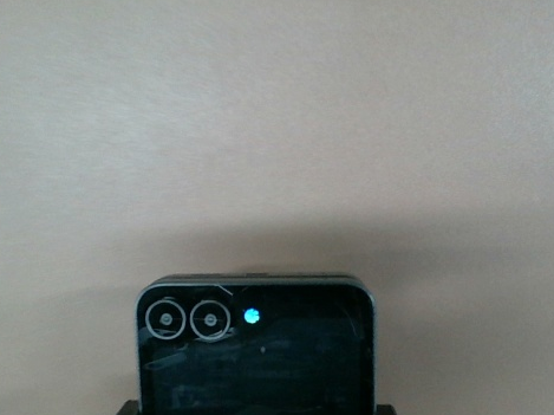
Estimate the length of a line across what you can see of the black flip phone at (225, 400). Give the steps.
Physical span ≈ 6.9 cm
Endpoints: (141, 400), (373, 400)
Span in the image = 373 − 141 = 232 px
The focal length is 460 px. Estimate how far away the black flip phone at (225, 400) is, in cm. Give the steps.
Depth = focal length × physical span ÷ span in the image = 460 × 6.9 ÷ 232 = 13.7 cm
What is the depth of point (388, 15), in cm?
19.6
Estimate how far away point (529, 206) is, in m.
0.214
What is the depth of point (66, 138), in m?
0.191
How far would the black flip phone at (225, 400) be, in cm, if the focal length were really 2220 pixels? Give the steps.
Depth = focal length × physical span ÷ span in the image = 2220 × 6.9 ÷ 232 = 66.0 cm
